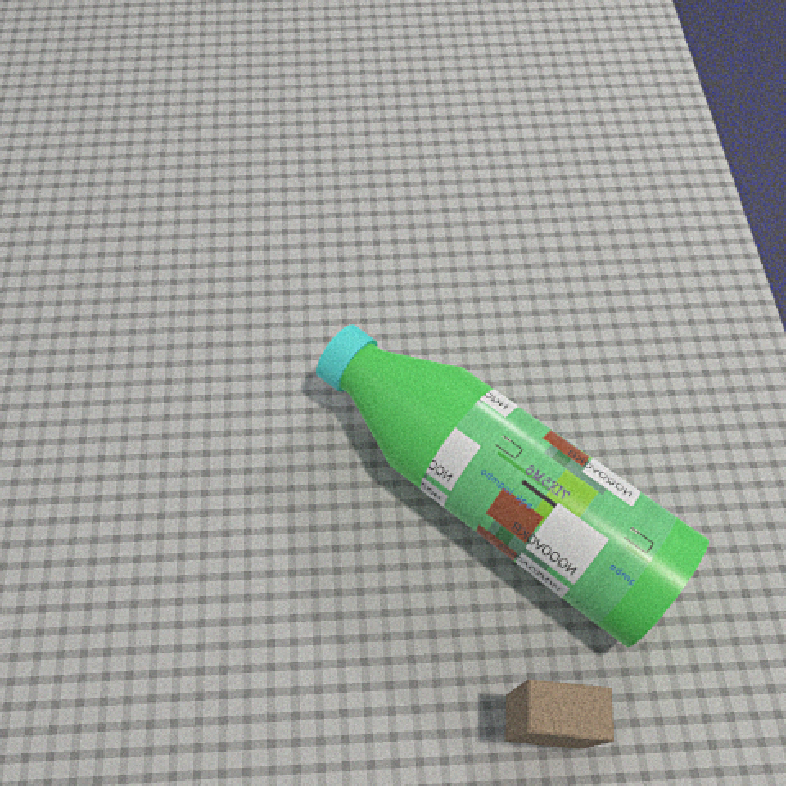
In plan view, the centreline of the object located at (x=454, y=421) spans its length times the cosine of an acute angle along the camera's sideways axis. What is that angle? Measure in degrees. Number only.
39
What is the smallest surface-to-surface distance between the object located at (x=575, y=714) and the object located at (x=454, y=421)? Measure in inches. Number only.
1.0
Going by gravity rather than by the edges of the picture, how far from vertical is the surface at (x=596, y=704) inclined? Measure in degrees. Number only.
90
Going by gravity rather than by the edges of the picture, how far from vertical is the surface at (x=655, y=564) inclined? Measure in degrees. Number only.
81
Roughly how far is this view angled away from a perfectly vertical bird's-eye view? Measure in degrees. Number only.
27
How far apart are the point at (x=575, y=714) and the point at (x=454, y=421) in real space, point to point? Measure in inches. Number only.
4.8
